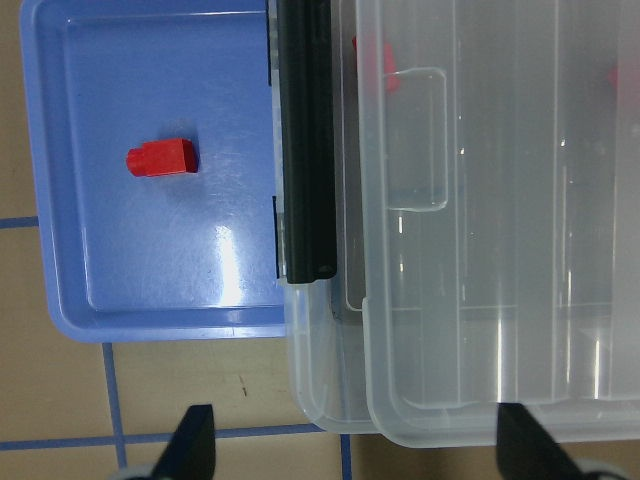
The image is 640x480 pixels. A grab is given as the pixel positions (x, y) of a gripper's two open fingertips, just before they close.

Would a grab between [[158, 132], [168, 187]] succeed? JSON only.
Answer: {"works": true}

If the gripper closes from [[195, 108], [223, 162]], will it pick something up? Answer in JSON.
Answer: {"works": false, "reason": "misses"}

